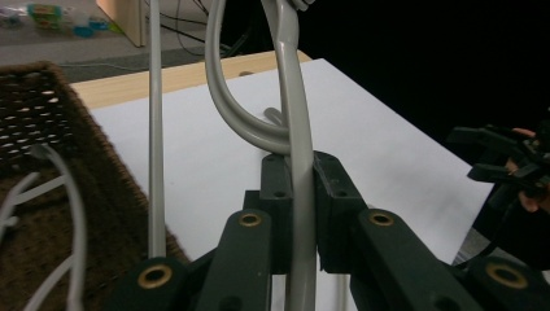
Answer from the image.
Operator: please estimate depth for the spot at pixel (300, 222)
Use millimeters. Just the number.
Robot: 92
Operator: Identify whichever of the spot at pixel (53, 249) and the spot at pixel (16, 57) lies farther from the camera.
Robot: spot at pixel (16, 57)
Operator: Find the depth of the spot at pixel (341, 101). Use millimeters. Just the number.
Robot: 642
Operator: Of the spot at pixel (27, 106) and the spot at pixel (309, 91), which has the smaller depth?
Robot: spot at pixel (27, 106)
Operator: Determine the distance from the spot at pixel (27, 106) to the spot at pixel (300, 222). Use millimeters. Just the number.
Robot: 339
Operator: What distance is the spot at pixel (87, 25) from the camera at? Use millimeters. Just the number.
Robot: 1696
